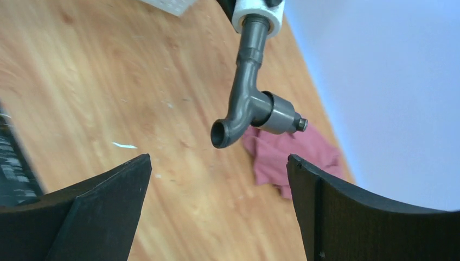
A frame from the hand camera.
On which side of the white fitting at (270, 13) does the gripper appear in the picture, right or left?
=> Left
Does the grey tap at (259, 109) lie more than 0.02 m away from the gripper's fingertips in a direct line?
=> Yep
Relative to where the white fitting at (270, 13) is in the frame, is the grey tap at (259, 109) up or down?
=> Down
